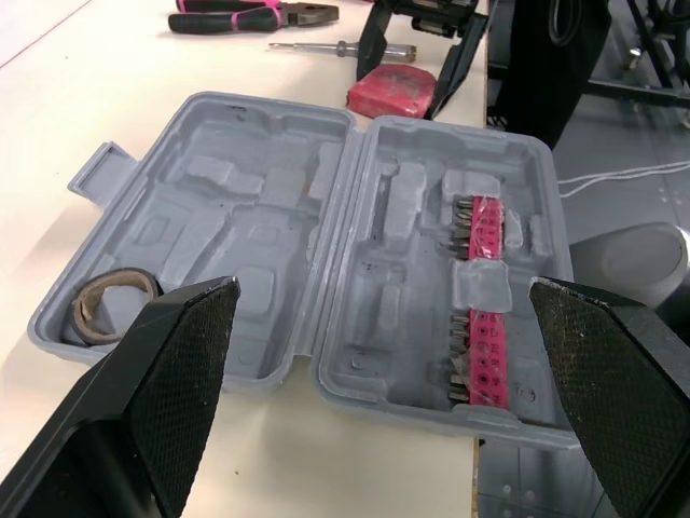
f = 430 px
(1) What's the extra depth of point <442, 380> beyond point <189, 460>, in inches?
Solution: 4.6in.
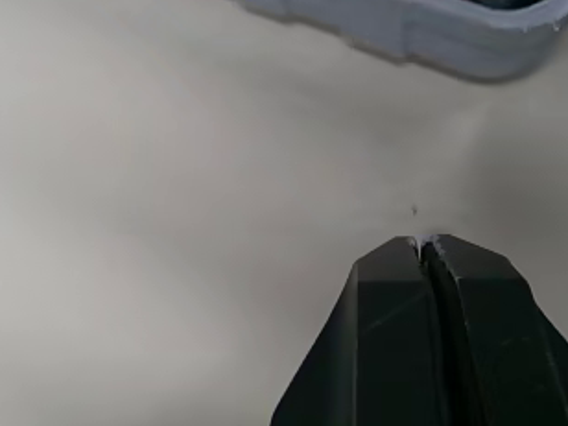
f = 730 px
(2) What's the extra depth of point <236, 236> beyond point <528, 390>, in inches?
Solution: 2.6in.
